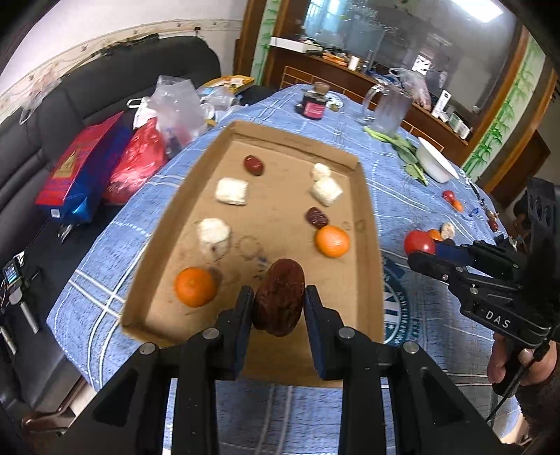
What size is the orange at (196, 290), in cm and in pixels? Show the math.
Physical size ≈ 3.2 cm
Edge pixels: (185, 268), (204, 305)
Apparent size = √((204 − 185)² + (305 − 268)²) = 42 px
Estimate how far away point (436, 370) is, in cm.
4.9
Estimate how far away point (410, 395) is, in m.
0.044
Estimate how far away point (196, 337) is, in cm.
7.4
